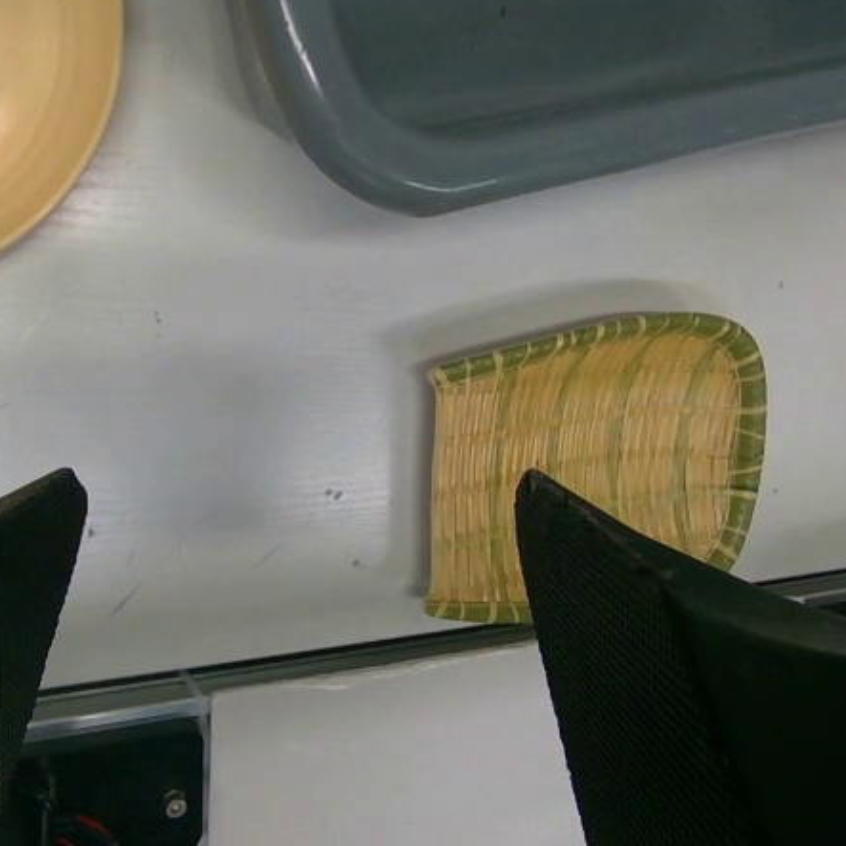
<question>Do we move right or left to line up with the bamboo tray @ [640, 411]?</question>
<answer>right</answer>
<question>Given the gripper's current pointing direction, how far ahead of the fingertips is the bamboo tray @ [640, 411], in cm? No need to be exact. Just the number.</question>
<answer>18</answer>
